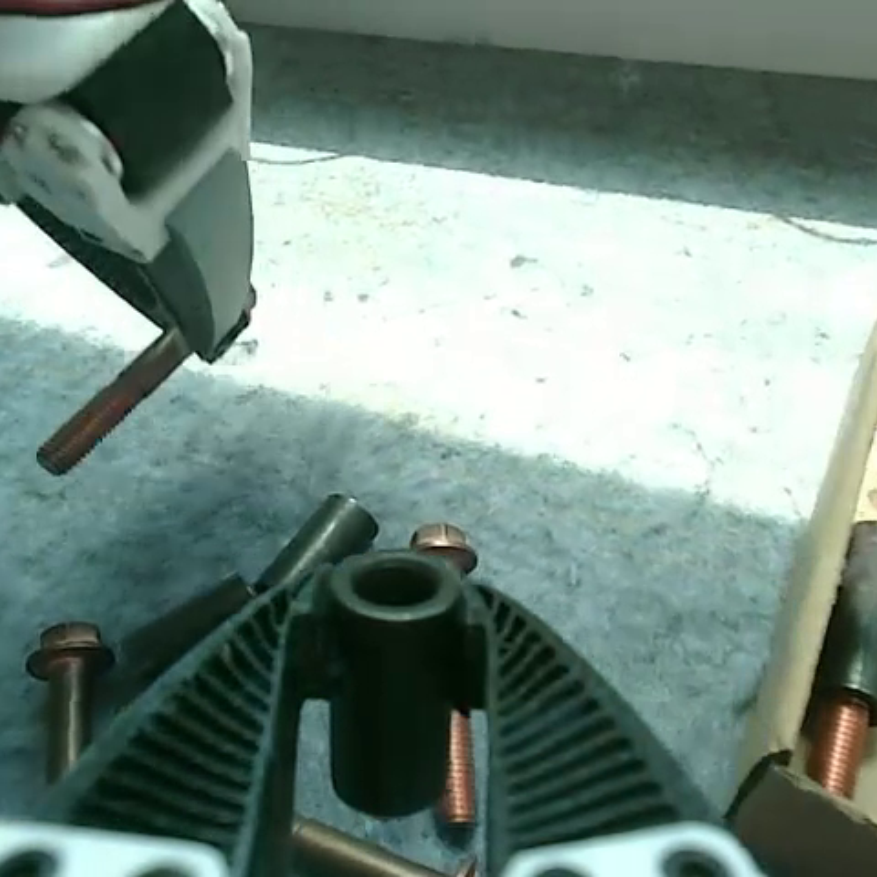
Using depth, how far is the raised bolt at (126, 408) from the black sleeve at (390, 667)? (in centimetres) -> ~12.8 cm
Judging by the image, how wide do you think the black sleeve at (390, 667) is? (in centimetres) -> ~2.0 cm
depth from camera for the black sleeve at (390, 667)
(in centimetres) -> ~11.3 cm
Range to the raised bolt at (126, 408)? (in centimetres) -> ~21.0 cm
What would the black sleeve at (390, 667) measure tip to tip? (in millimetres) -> ~40 mm
